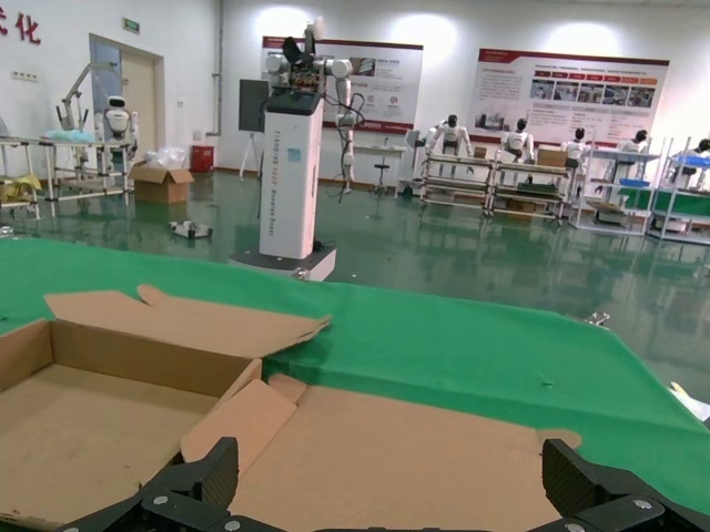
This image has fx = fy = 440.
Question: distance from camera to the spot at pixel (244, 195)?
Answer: 589 centimetres

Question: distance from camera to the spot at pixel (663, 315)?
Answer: 313 centimetres

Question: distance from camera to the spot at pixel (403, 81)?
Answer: 644 centimetres

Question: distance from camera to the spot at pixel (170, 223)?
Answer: 427 centimetres

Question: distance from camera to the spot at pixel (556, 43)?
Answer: 599 centimetres

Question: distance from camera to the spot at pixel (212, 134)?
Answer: 714 centimetres

